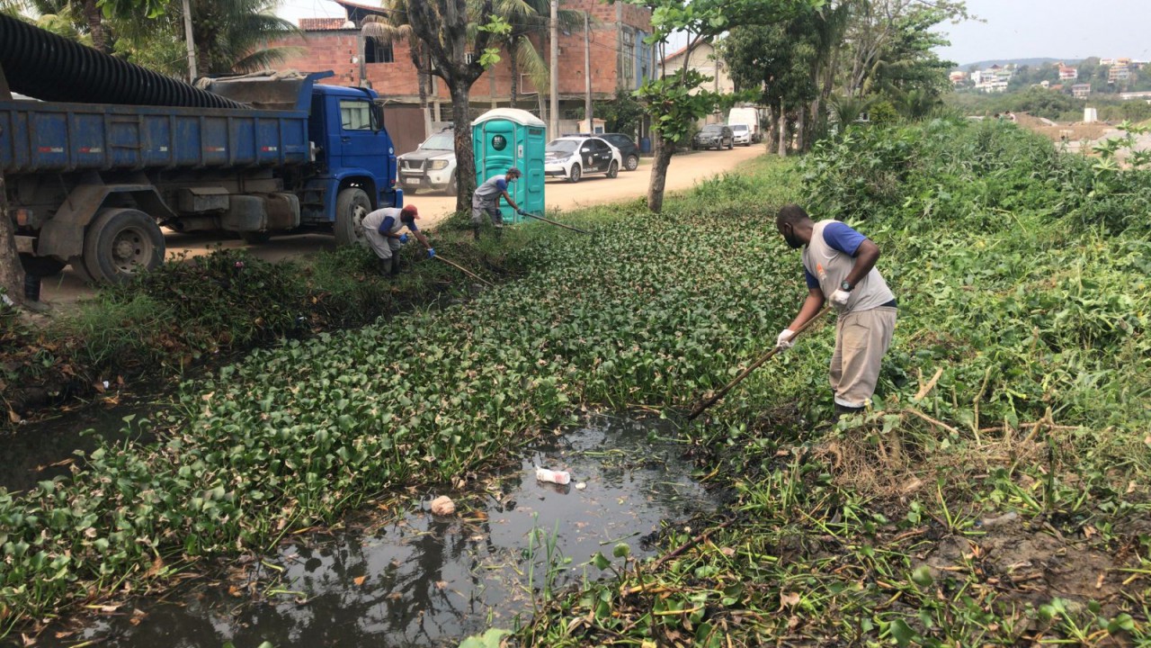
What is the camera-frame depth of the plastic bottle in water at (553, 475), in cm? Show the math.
Edges: (535, 474), (571, 479)
Physical span parallel to the image plane ≈ 23.7 cm
Span in pixels = √((571 − 535)² + (479 − 474)²) = 36 px
Focal length ≈ 880 px
Distance from the camera = focal length × physical span / span in pixels = 880 × 23.7 / 36 = 579.3 cm
